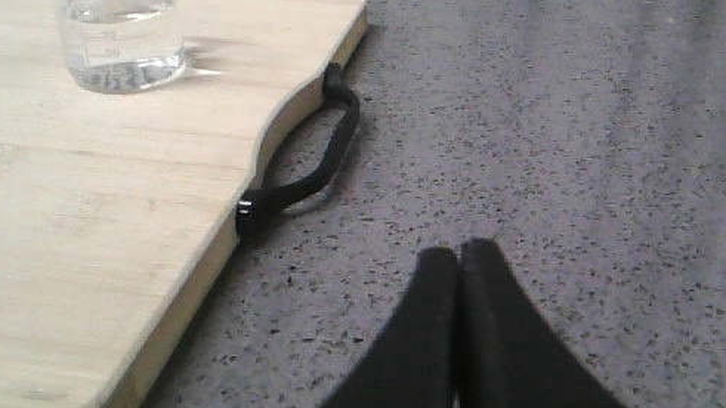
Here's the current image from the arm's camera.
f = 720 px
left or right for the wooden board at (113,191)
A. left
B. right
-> A
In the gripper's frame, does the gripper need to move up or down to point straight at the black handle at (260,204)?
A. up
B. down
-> B
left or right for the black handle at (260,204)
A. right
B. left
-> B
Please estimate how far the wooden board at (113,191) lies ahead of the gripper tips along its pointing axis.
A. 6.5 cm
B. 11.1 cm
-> B
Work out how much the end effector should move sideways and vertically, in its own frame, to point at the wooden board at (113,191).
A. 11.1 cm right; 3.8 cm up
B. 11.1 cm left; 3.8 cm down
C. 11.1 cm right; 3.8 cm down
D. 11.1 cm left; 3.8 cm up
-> B
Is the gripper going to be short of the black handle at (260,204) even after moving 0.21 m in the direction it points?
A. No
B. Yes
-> A
